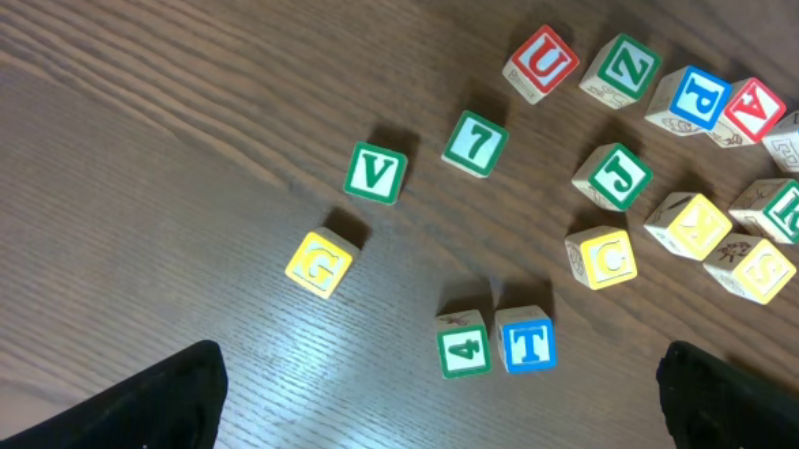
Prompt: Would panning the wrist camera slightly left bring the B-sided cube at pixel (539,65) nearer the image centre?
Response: no

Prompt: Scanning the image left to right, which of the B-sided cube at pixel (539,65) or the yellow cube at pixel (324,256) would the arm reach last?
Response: the B-sided cube

